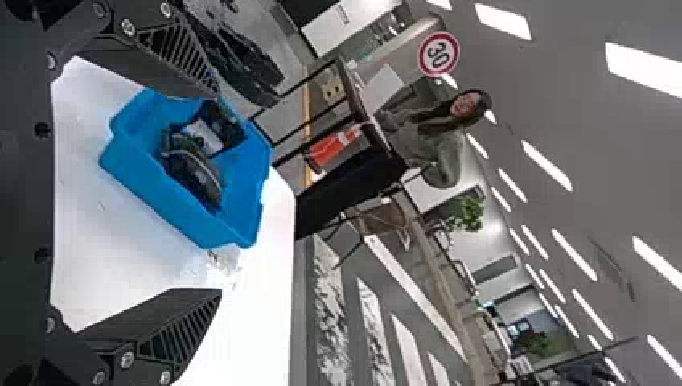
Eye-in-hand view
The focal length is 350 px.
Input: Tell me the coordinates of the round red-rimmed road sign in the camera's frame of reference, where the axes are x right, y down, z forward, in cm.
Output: [95.1, -146.1, 351.9]
